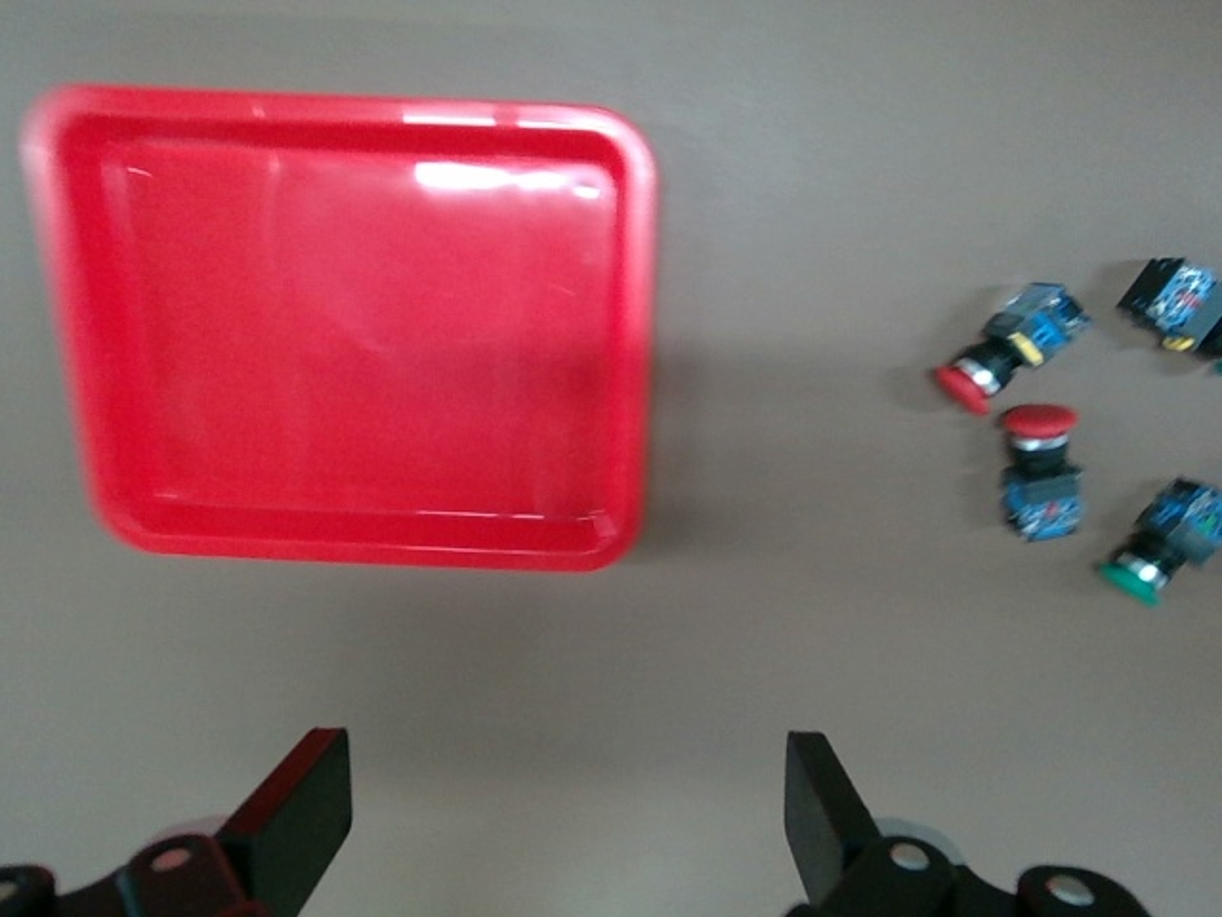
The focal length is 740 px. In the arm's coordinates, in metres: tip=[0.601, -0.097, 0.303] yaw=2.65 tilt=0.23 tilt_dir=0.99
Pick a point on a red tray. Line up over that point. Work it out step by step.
Red tray: pixel (640, 344)
Going straight down, the gripper lands at: (608, 416)
Error right in the picture ≈ 0.019 m
Error up in the picture ≈ 0.044 m
Picture right, in the arm's axes = (cos(yaw), sin(yaw)) = (cos(2.65), sin(2.65)) = (-0.882, 0.472)
Picture up, in the arm's axes = (-sin(yaw), cos(yaw)) = (-0.472, -0.882)
Move = error right · picture right + error up · picture up = 0.019 · (-0.882, 0.472) + 0.044 · (-0.472, -0.882) = (-0.038, -0.030) m
Goal = tip + move = (0.601, -0.097) + (-0.038, -0.030) = (0.563, -0.127) m
Distance to move = √((-0.038)² + (-0.030)²) = 0.048 m
Lined up before moving (within 0.02 m)? 0.048 ≥ 0.02, so no
